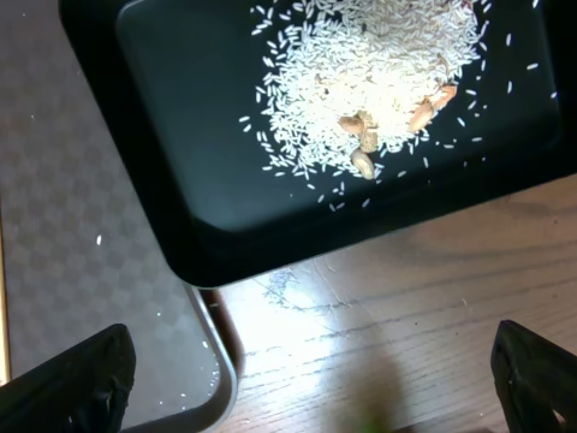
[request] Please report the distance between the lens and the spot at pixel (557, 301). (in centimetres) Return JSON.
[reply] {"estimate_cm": 27.0}
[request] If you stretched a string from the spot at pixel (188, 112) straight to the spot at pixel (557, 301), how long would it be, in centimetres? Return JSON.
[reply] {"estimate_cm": 28.7}
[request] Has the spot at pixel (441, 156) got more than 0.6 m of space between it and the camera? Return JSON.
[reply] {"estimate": false}
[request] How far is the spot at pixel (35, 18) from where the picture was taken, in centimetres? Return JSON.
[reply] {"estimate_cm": 24.2}
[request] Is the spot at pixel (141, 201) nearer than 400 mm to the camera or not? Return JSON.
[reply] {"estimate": true}
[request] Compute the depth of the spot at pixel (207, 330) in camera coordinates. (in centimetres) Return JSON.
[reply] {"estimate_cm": 28.4}
